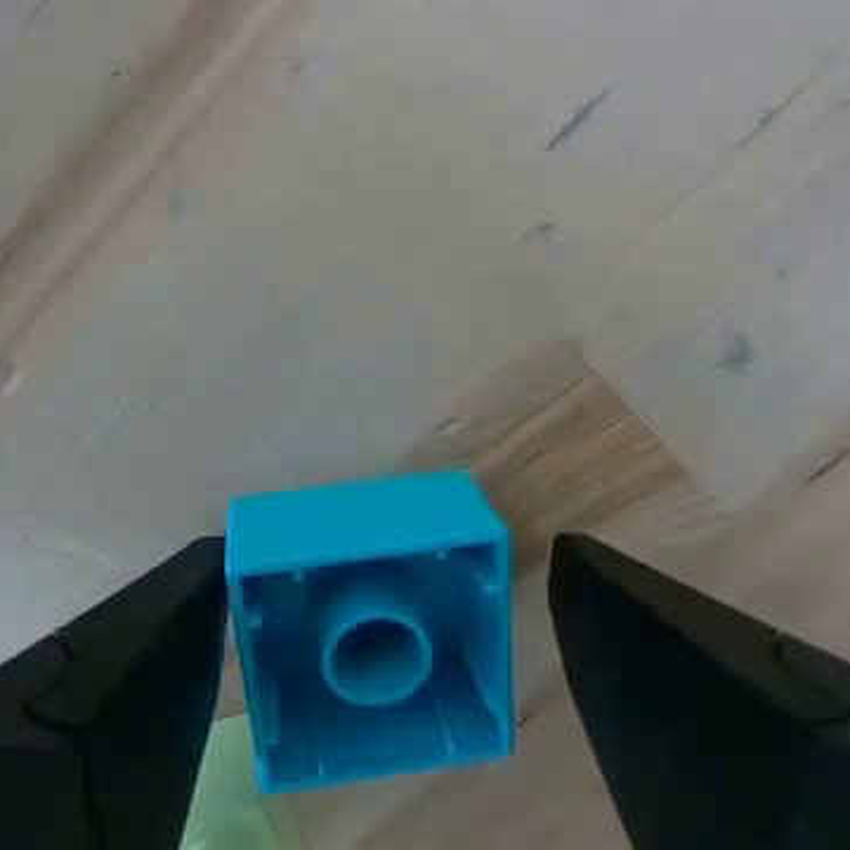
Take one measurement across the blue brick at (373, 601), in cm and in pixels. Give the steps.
Real span ≈ 3.5 cm
Edges: (358, 483), (396, 773)
Span in pixels = √((396 − 358)² + (773 − 483)²) = 292 px
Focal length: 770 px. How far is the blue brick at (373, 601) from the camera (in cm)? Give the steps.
Distance = focal length × real span ÷ span in pixels = 770 × 3.5 ÷ 292 = 9.2 cm
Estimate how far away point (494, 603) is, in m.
0.088
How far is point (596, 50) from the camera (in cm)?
8.8
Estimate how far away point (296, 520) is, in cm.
9.1
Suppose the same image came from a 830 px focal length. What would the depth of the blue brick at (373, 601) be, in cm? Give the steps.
Distance = focal length × real span ÷ span in pixels = 830 × 3.5 ÷ 292 = 9.9 cm
